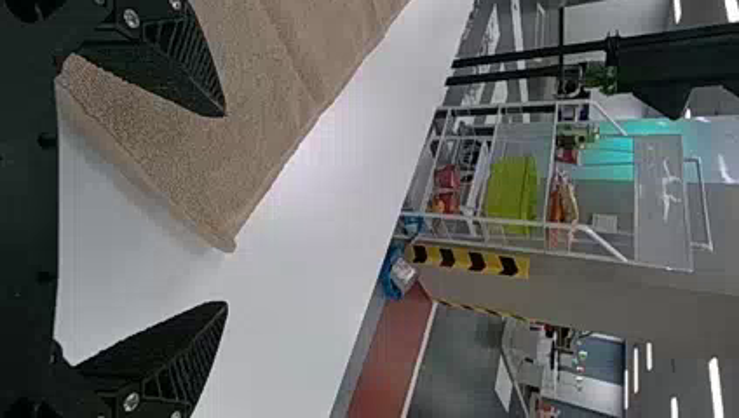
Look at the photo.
Camera-to-pixel (x=93, y=194) range? No need to be exact.
=> Pixel (x=93, y=194) sits about 23 cm away.
Which has more distance from the camera: pixel (x=323, y=229) or pixel (x=467, y=155)?
=> It would be pixel (x=467, y=155).
What's the depth to pixel (x=25, y=270)? No need to be exact.
=> I'd estimate 9 cm.
Checking: how far is pixel (x=473, y=138) from my camera right now? No need to be exact.
=> Pixel (x=473, y=138) sits about 229 cm away.
Pixel (x=246, y=235) or pixel (x=347, y=39), which one's closer?
=> Pixel (x=246, y=235) is in front.
